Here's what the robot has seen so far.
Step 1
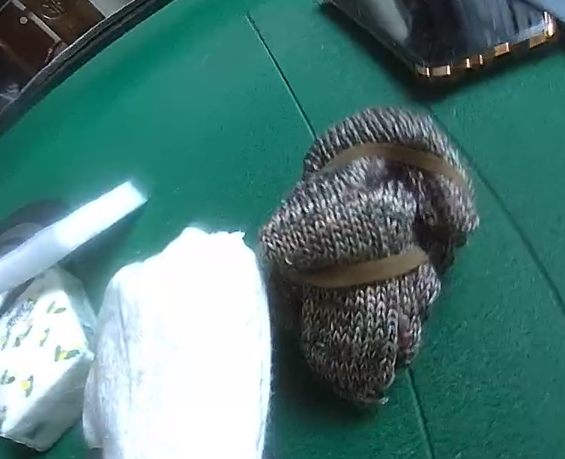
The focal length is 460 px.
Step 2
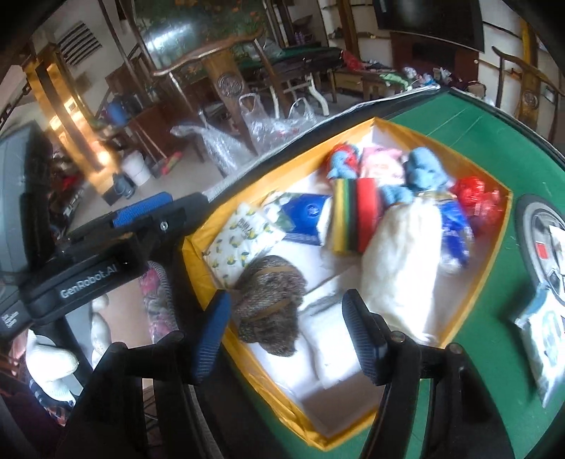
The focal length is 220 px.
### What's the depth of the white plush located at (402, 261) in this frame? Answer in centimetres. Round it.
12 centimetres

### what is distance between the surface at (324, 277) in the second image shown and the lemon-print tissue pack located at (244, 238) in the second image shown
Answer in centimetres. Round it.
8 centimetres

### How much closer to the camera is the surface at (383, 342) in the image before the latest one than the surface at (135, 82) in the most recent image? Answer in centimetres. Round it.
145 centimetres

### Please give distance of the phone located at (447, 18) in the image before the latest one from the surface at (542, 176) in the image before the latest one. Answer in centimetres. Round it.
12 centimetres

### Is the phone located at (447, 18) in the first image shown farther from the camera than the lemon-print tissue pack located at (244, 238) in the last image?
Yes

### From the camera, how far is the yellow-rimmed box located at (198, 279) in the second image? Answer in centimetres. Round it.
18 centimetres

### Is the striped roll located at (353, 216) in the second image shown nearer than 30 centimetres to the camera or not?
Yes

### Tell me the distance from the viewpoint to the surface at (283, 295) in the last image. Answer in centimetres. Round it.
15 centimetres

